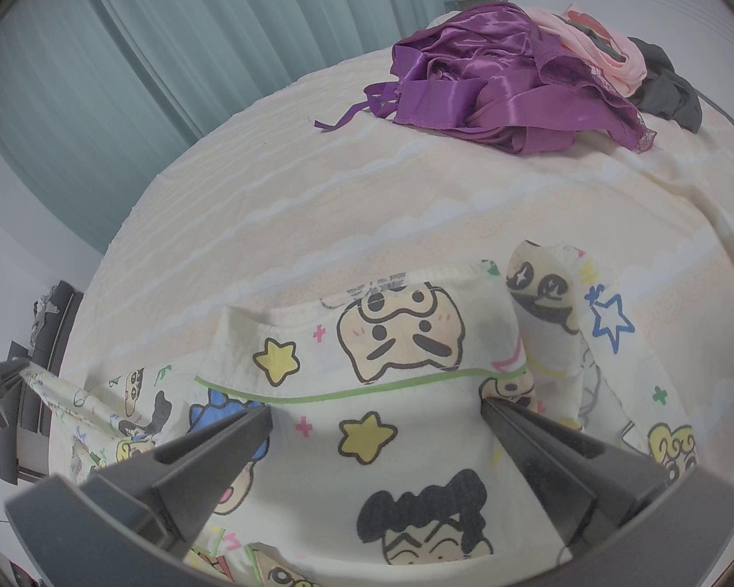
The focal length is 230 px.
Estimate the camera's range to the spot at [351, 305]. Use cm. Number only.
10.7
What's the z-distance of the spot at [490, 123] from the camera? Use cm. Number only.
11.7
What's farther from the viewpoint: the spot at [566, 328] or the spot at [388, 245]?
spot at [388, 245]
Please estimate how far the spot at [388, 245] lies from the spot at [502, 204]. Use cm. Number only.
6.9
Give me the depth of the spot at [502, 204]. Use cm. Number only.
11.2
